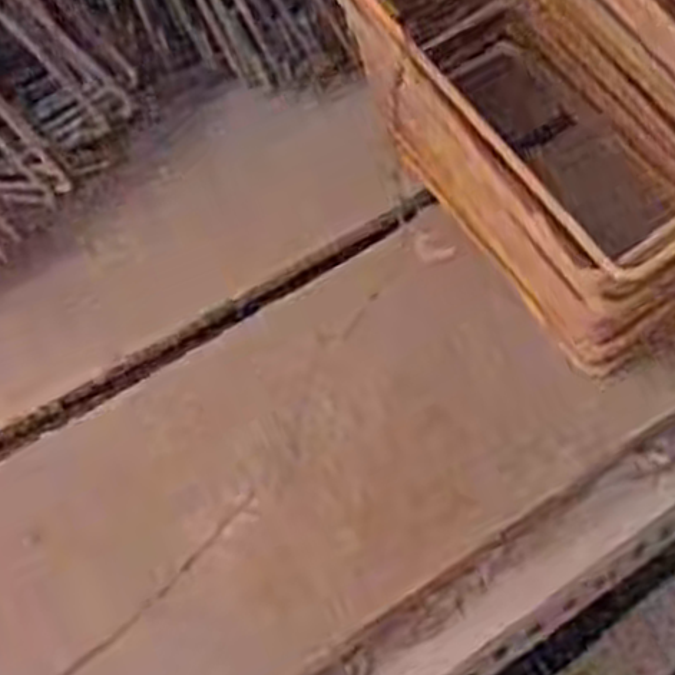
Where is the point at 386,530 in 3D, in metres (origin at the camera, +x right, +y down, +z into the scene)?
(0.022, 0.083, 0.516)

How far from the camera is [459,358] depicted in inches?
21.96

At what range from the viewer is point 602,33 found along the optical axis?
522mm

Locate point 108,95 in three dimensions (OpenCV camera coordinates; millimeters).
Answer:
(-121, -128, 611)

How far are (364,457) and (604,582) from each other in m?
0.123

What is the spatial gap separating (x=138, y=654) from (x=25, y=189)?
0.230 metres

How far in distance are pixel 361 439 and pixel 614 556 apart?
0.127 meters

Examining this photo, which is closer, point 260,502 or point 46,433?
point 260,502

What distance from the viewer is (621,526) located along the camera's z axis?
1.742 ft

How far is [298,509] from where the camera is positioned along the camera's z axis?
524 mm

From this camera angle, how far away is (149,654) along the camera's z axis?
0.501 meters

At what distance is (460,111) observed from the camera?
1.500 ft

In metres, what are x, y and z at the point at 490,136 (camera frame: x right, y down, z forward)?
(0.061, -0.079, 0.450)

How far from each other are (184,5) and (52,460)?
248mm

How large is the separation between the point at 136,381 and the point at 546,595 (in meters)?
0.223

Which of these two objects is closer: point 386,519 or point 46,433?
point 386,519

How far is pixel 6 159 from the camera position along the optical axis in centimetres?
57.4

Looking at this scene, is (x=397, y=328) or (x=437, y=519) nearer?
(x=437, y=519)

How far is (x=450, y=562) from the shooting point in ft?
1.651

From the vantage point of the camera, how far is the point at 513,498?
0.512 meters

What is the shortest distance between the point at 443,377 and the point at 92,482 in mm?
171
